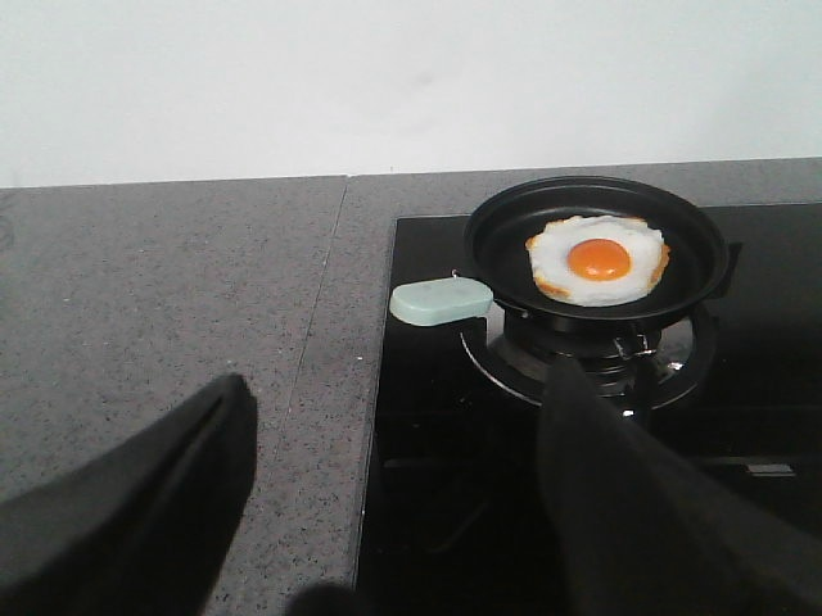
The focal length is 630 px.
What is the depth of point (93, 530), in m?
0.068
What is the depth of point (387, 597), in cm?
32.1
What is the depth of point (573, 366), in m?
0.124
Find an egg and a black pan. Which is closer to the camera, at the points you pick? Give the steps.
Egg: at (588, 259), depth: about 41.1 cm
Black pan: at (515, 214), depth: about 46.8 cm
Comparison: 41.1 < 46.8
Closer to the camera: egg
